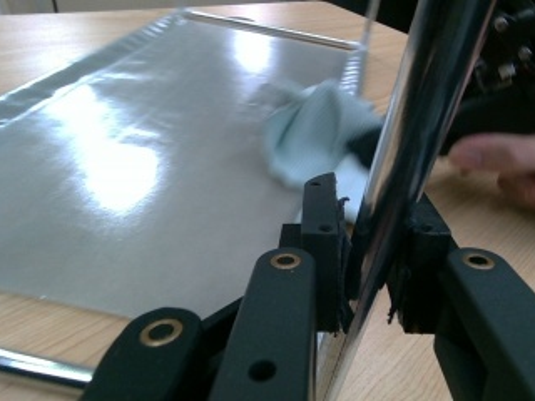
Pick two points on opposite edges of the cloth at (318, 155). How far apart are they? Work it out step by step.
Physical size ~ 7.5 cm
Opposite edges: (299, 190), (354, 96)
Apparent size = sqrt((354 - 299)**2 + (190 - 96)**2) = 109 px
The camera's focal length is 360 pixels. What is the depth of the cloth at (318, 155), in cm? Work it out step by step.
Depth = focal length * physical size / apparent size = 360 * 7.5 / 109 = 24.8 cm
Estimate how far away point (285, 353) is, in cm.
5.2
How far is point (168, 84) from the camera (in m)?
0.340
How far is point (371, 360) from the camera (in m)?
0.166
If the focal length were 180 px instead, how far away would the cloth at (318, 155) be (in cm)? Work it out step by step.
Depth = focal length * physical size / apparent size = 180 * 7.5 / 109 = 12.4 cm
